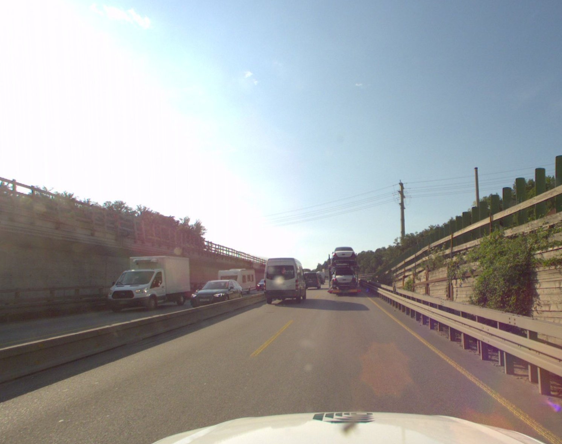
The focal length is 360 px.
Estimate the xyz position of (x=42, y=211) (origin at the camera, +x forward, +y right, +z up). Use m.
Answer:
(20.99, -11.81, 0.30)

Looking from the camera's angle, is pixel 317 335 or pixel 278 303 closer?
pixel 317 335

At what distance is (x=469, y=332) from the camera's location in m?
6.41

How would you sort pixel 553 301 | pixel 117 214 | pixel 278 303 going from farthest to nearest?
pixel 117 214, pixel 278 303, pixel 553 301

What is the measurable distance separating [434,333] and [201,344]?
5.90m

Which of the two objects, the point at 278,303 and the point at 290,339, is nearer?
the point at 290,339

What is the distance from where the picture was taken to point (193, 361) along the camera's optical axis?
22.8 feet

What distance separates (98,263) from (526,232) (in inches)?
1027

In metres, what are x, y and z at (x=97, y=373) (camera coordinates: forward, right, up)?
(6.25, -2.95, -2.49)

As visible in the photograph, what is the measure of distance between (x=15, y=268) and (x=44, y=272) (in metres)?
1.86

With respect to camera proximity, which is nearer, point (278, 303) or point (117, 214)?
point (278, 303)

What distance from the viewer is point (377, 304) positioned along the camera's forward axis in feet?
60.9

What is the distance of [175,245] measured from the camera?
3547 cm

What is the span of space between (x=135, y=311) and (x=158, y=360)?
13221mm

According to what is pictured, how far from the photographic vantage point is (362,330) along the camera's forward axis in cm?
997

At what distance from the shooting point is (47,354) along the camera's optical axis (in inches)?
269

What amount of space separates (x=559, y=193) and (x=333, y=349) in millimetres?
5186

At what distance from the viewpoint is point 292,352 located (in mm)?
7218

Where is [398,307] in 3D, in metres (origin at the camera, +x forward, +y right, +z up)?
(15.71, 5.45, -3.84)

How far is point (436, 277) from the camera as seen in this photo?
40.3 ft

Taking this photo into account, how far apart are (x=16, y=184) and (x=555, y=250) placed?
22.0 metres

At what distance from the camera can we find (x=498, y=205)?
896 cm

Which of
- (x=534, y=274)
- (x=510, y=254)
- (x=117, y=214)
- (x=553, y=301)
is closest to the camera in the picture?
(x=553, y=301)
